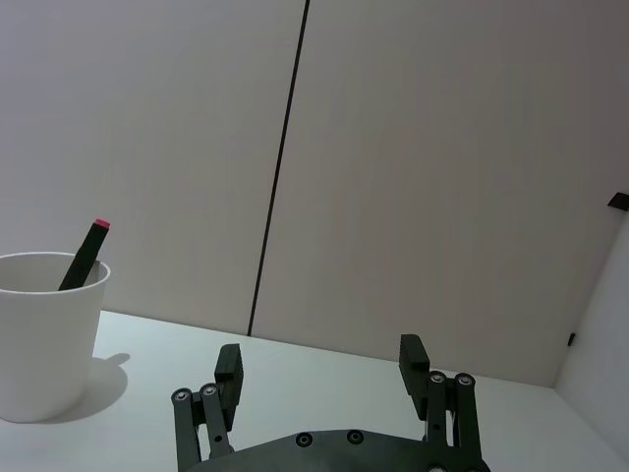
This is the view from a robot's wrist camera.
**Question:** The spot at pixel (252,89) and the holder at (43,333): which is further from the camera?
**Answer:** the spot at pixel (252,89)

**Question:** The spot at pixel (417,129) vs the spot at pixel (522,331): is the first one farther from the camera? Reply YES or NO.
**Answer:** NO

**Question:** Camera-to-spot at pixel (569,36) range?
**Answer:** 38.5cm

